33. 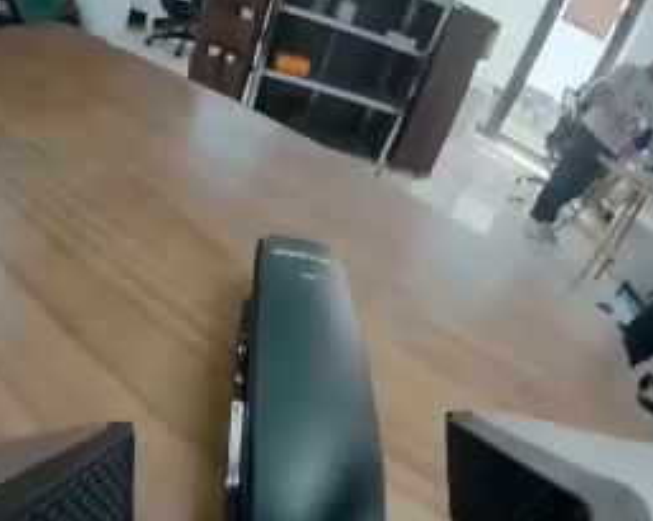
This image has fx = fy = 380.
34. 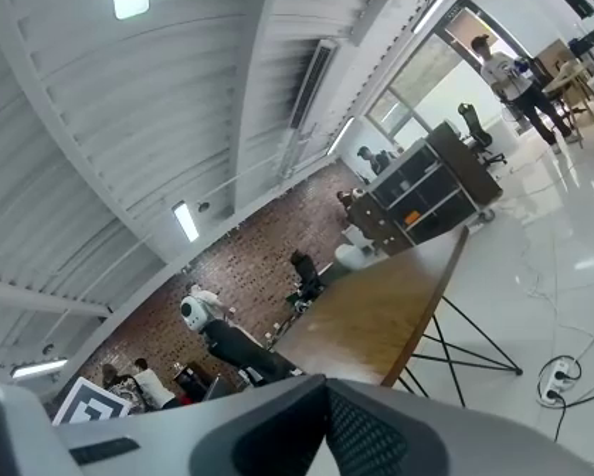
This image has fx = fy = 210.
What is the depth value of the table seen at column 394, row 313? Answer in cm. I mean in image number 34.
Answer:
43.3 cm
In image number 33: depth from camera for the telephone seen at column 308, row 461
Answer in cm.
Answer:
11.2 cm
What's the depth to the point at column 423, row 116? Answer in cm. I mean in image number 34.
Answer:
361.6 cm
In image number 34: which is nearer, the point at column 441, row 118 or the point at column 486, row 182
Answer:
The point at column 486, row 182
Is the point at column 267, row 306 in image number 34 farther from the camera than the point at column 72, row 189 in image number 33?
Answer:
Yes
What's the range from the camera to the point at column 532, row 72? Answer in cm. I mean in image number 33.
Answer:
351.3 cm
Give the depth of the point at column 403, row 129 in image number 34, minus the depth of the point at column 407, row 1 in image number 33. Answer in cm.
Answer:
248.7 cm
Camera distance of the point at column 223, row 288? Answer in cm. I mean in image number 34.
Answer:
363.5 cm
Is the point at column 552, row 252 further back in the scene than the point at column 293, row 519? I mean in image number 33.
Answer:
Yes
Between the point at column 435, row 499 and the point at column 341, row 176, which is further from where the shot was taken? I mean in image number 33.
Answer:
The point at column 341, row 176
